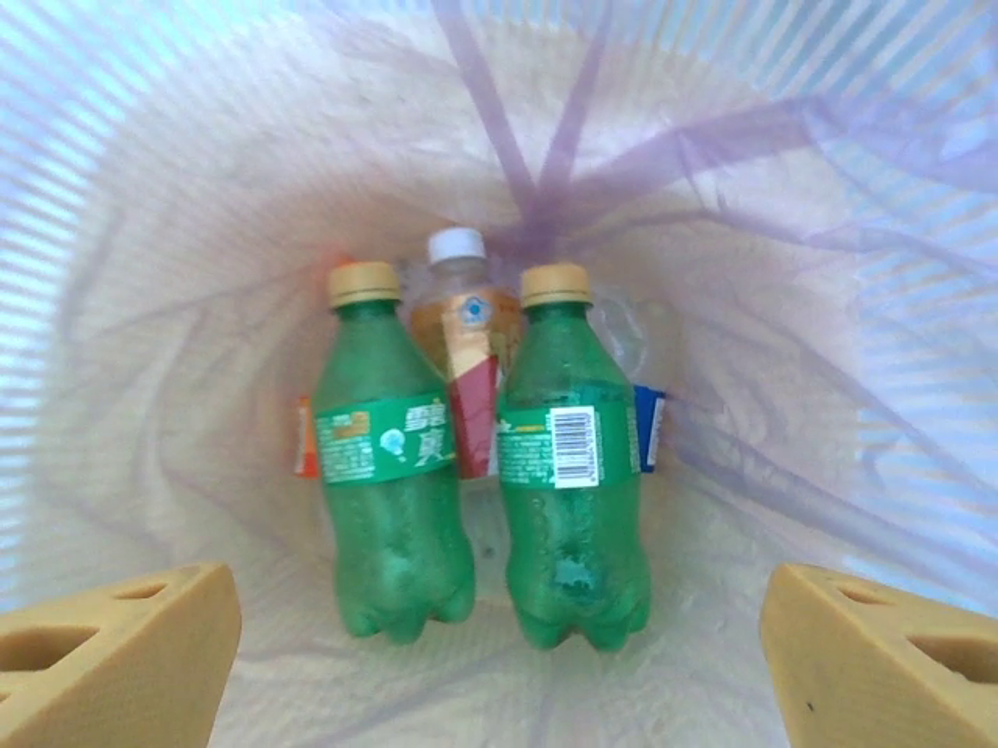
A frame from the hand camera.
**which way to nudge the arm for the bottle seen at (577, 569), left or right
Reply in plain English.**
Horizontally, the bottle seen at (577, 569) is offset from the gripper to the right.

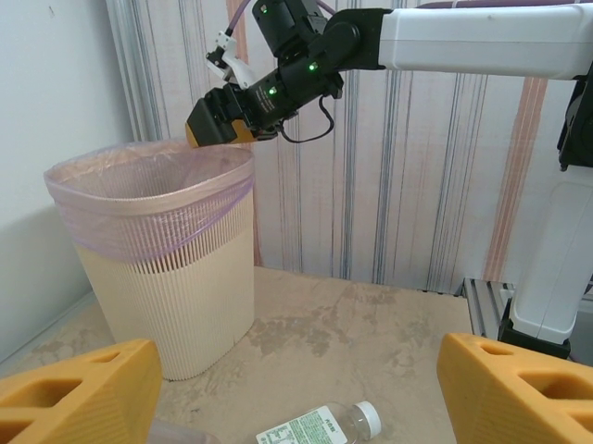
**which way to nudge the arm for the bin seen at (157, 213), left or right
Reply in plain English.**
Horizontally, the bin is offset from the gripper to the left.

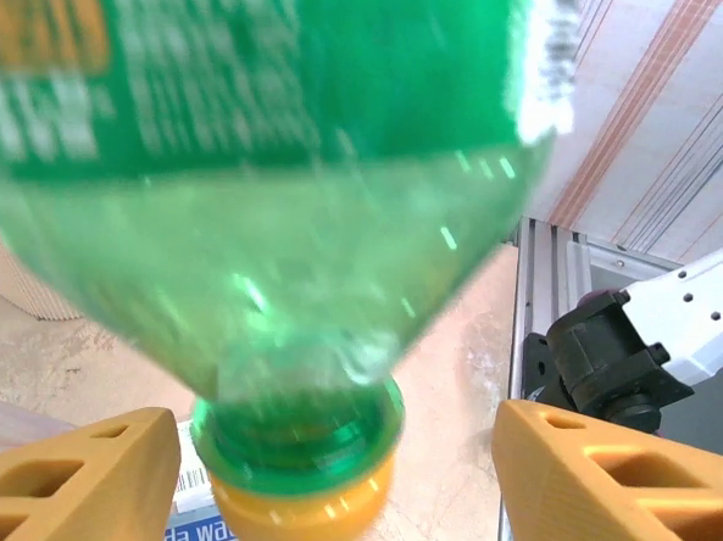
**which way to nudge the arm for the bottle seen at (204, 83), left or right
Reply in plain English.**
Horizontally, the bottle seen at (204, 83) is offset from the gripper to the left.

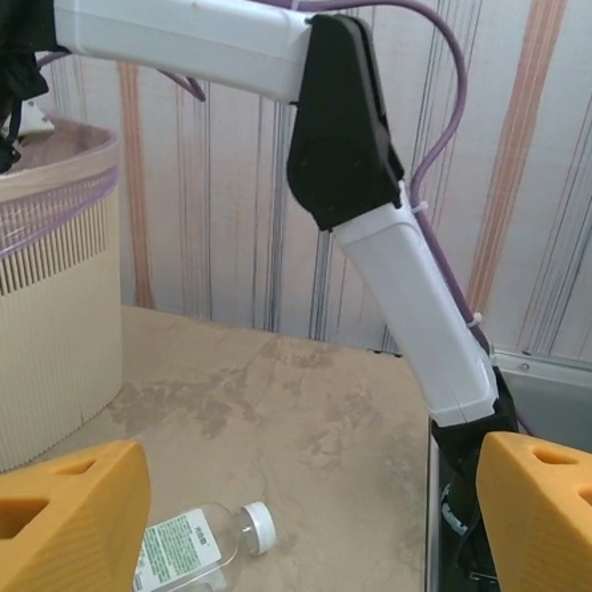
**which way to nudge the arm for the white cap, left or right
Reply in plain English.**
Horizontally, the white cap is offset from the gripper to the left.

